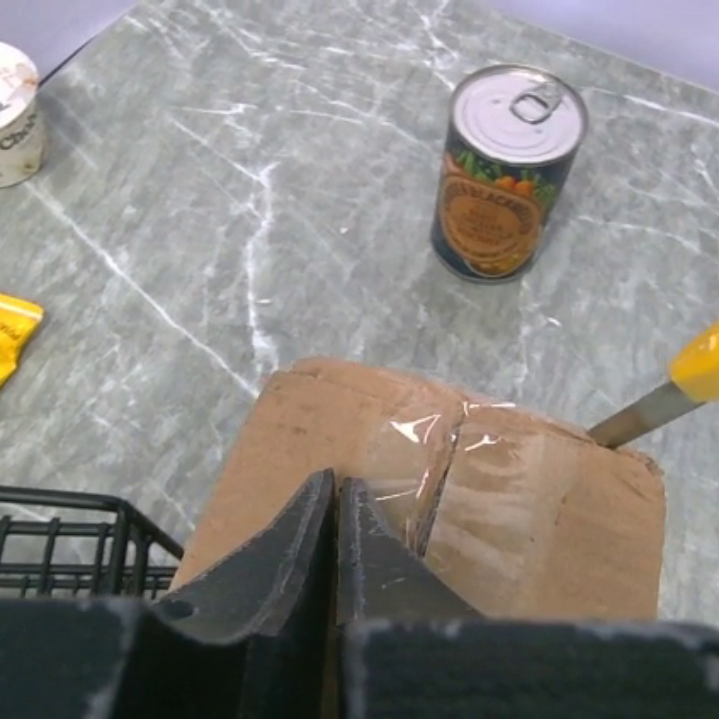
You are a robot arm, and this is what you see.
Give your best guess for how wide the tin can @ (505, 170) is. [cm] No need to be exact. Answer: 7 cm.
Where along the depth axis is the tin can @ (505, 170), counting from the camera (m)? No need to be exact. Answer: 0.35 m.
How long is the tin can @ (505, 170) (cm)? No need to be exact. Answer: 12 cm.
